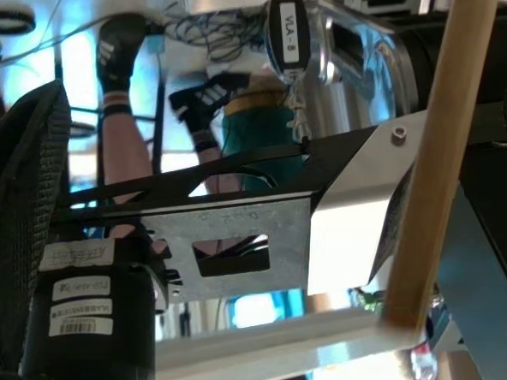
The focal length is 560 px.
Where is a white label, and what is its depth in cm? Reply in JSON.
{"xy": [75, 287], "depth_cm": 35.3}
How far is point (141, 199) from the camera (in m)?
0.359
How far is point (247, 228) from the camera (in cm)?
36.9
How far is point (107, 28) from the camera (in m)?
1.284
